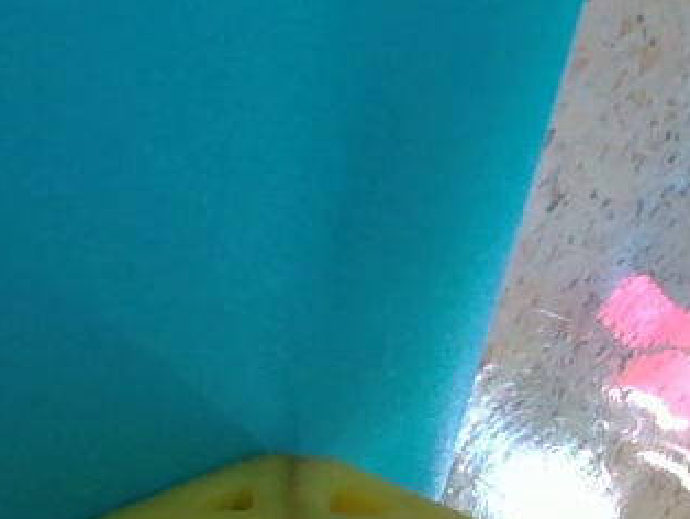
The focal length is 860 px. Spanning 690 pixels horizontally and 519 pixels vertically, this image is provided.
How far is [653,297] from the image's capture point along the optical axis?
0.507 feet

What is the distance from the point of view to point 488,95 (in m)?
0.086

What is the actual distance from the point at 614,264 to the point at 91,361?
0.302ft

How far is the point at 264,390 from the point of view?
84 mm

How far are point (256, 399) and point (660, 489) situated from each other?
0.167 meters

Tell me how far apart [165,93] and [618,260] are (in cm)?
9.4

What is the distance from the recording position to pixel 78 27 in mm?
53

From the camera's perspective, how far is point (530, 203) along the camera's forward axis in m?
0.108

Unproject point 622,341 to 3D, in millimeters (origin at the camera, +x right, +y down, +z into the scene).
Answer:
(47, 14, 153)

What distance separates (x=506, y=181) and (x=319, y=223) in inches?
1.10

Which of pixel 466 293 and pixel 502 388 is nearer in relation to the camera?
pixel 466 293

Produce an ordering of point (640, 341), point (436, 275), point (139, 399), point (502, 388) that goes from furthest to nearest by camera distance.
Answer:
point (640, 341) > point (502, 388) > point (436, 275) > point (139, 399)

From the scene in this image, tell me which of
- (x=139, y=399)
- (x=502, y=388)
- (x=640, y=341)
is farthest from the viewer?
(x=640, y=341)

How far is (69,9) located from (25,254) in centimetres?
1.7

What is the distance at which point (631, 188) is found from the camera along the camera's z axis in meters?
0.127

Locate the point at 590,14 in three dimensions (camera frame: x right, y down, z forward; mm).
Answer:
(28, -28, 97)

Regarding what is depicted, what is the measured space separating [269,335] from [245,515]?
16 mm

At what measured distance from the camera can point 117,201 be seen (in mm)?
61

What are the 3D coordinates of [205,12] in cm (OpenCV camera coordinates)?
(-1.0, -1.8, 5.9)

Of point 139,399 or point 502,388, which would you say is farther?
point 502,388

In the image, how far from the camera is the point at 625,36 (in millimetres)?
105

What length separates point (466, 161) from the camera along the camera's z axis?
3.50 inches

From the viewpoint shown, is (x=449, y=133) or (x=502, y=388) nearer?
(x=449, y=133)
